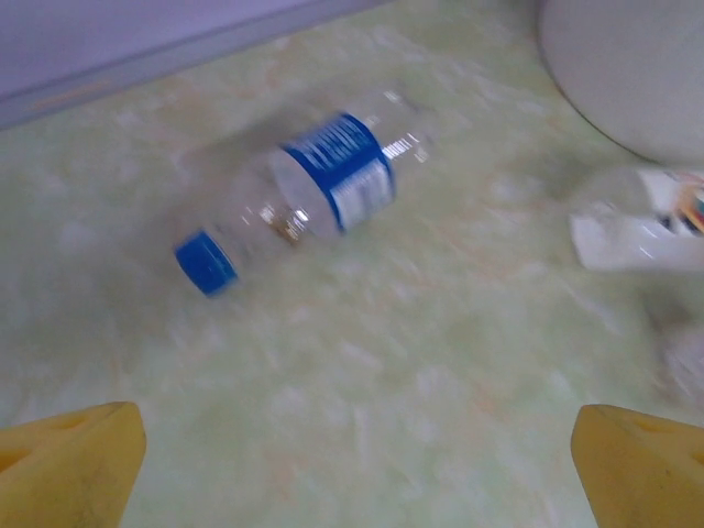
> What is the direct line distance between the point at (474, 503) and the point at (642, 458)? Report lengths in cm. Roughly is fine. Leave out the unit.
18
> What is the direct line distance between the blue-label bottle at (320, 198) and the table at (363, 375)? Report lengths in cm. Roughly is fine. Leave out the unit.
10
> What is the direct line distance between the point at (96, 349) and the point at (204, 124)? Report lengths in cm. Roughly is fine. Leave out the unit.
15
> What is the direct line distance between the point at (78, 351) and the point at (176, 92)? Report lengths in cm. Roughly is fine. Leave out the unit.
17
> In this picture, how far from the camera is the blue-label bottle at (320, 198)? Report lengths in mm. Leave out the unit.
212
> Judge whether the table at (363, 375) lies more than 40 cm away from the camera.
No.
